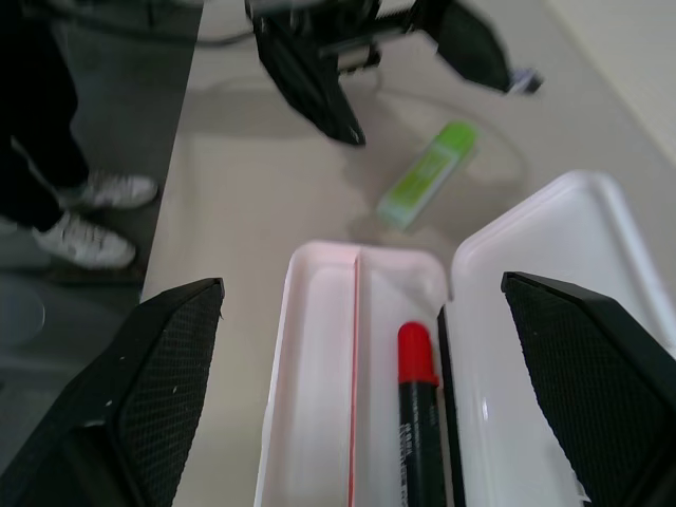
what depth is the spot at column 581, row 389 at Around 7.3 centimeters.
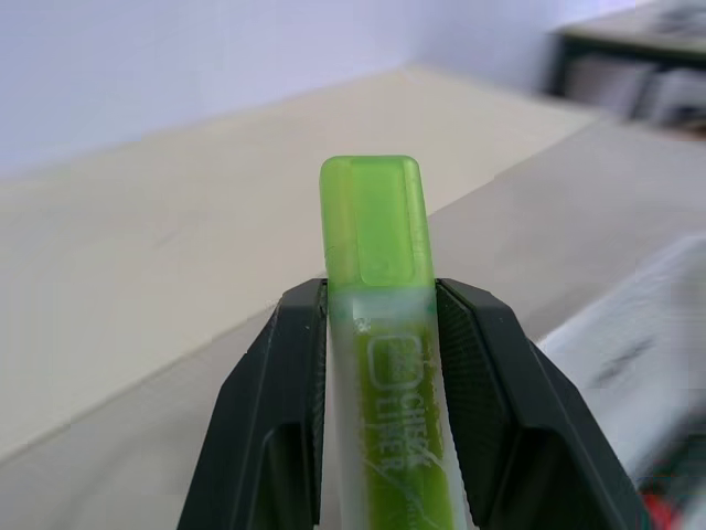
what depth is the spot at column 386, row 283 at Around 9.1 centimeters.
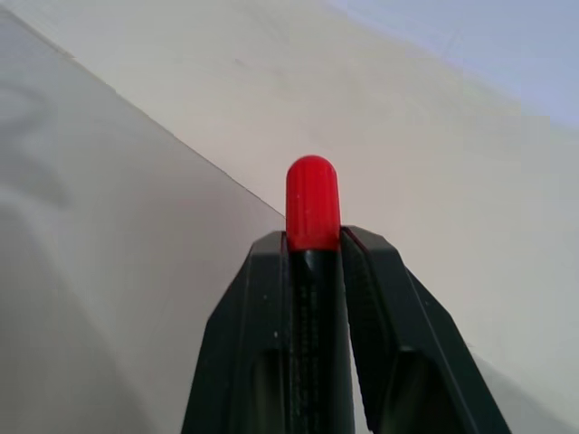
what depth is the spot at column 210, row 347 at Around 6.2 centimeters.
